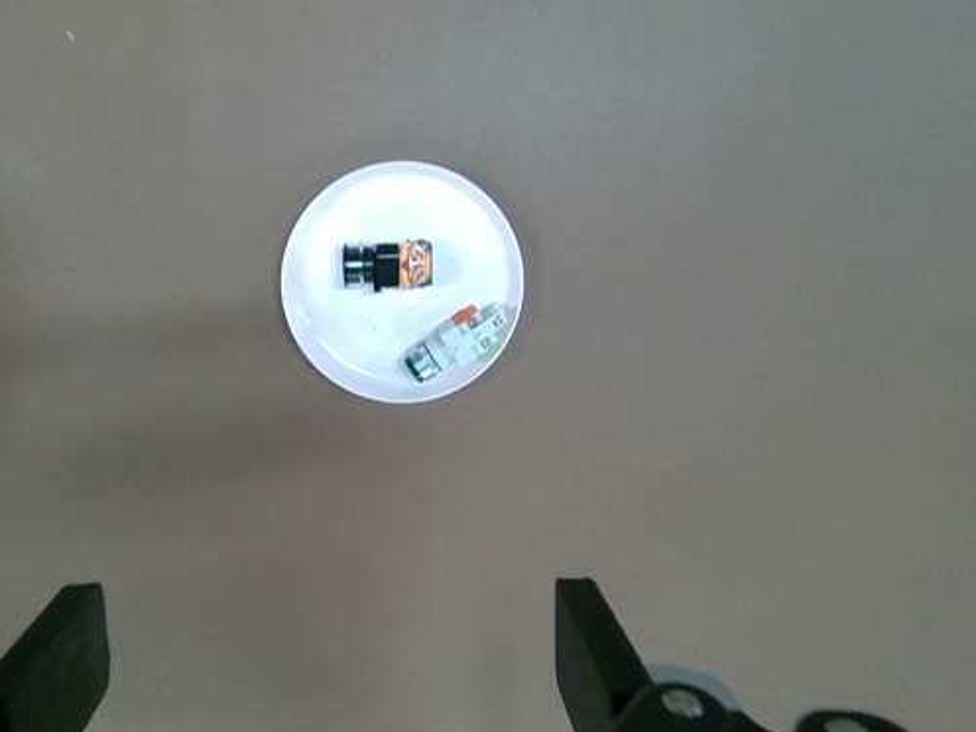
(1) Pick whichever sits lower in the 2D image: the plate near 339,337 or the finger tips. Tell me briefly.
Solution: The finger tips are lower in the 2D image.
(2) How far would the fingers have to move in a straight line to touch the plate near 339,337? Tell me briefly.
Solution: From the fingertips, the distance to the plate near 339,337 comes to 44.1 centimetres.
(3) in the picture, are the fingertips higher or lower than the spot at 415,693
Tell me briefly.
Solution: In the picture, the fingertips appear higher than the spot at 415,693.
